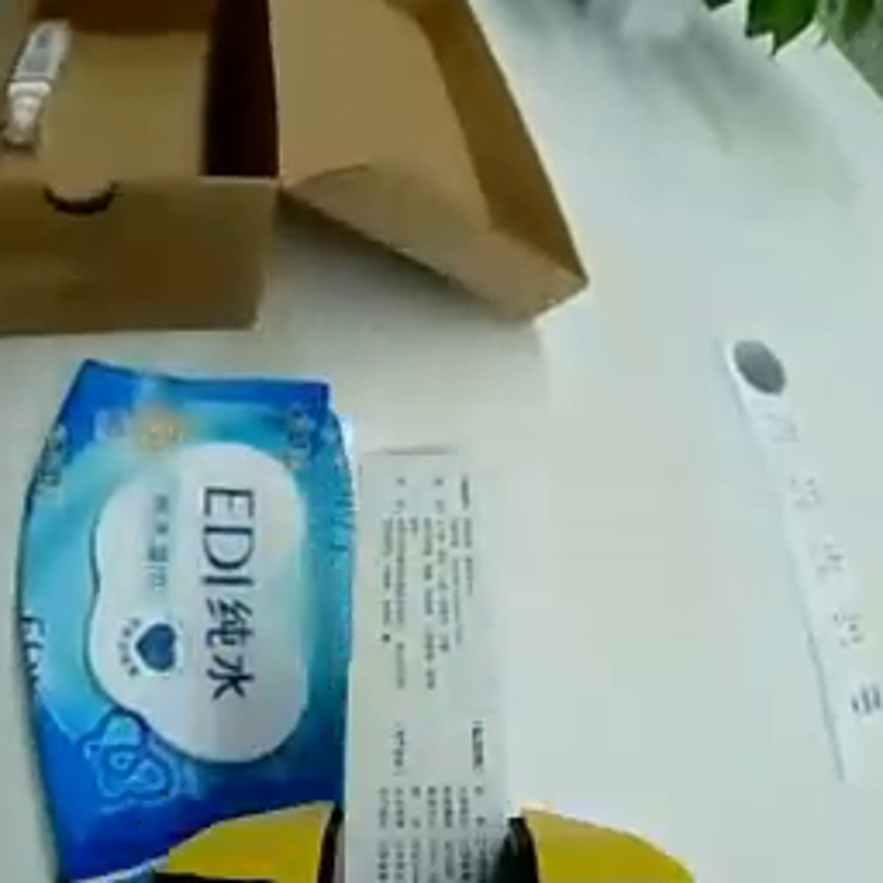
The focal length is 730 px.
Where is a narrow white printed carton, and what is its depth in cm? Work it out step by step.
Position in the image: (419, 726)
Edge pixels: (346, 746), (505, 746)
Size in the image = 505 - 346 = 159 px
Physical size ~ 2.6 cm
Distance = focal length * physical size / size in the image = 730 * 2.6 / 159 = 11.9 cm
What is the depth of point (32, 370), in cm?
28.6
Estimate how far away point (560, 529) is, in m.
0.323
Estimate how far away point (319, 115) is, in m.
0.297
